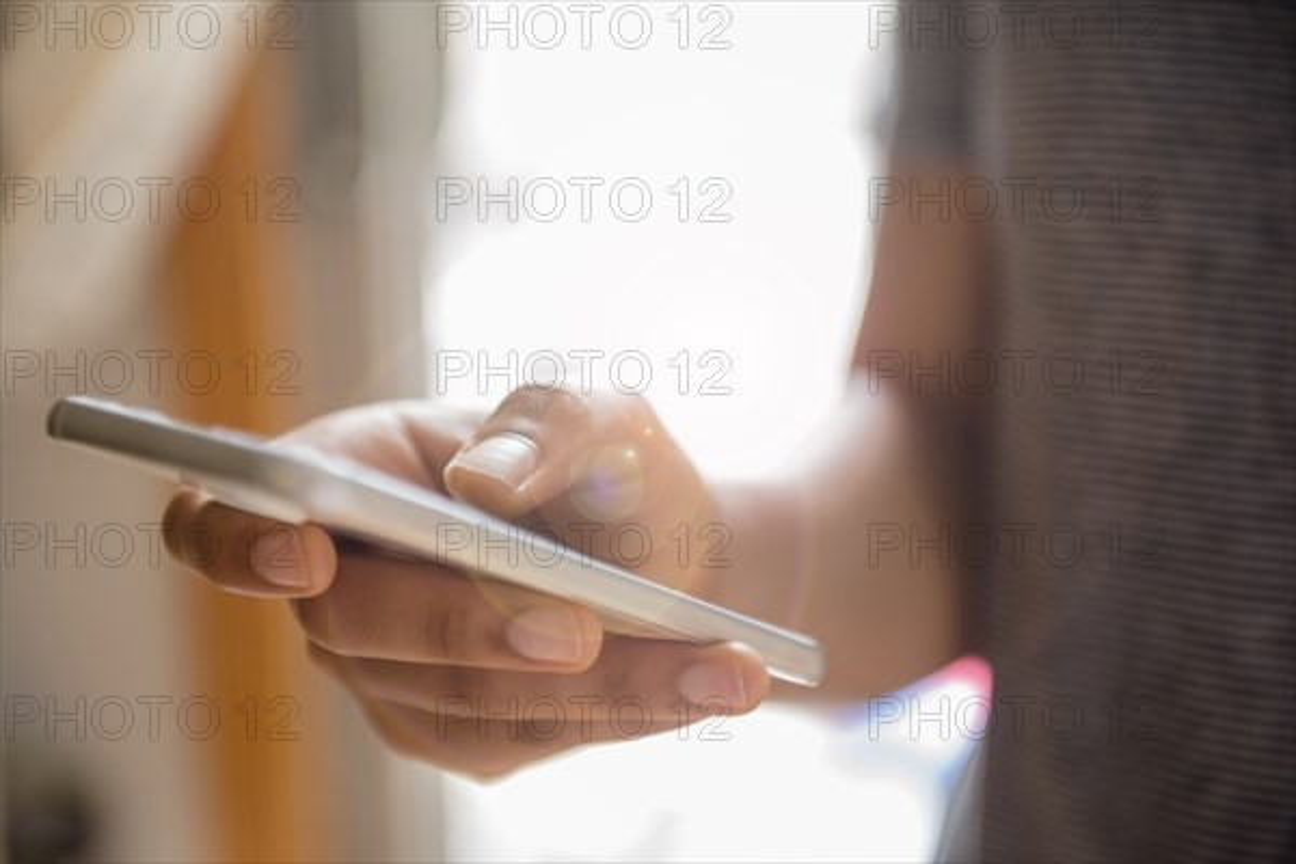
approx. length of the white smartphone at <411, 525> (millimetres):
138
measured depth of the white smartphone at <411, 525> (millimetres):
309
